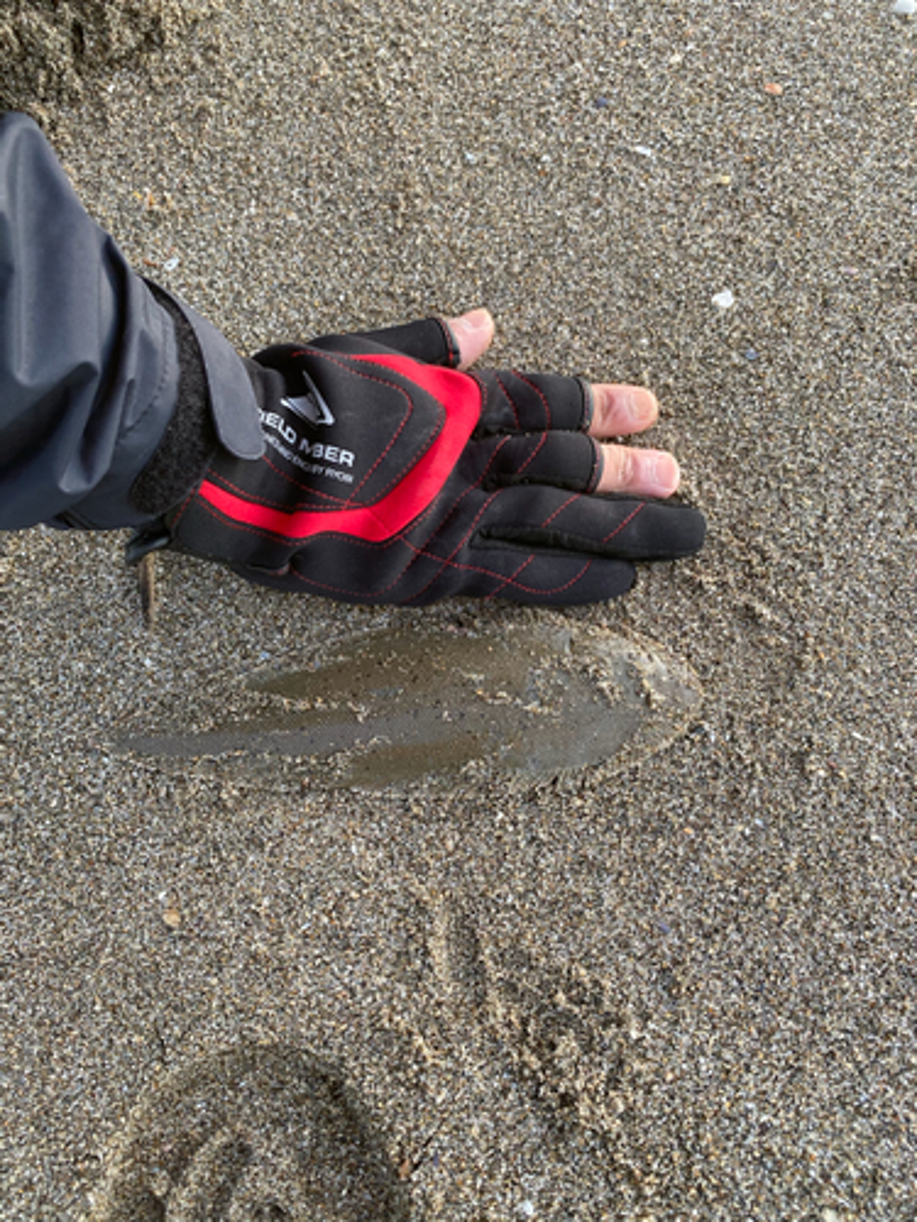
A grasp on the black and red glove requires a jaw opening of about 10.5 cm.
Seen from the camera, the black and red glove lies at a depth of 36.8 cm.
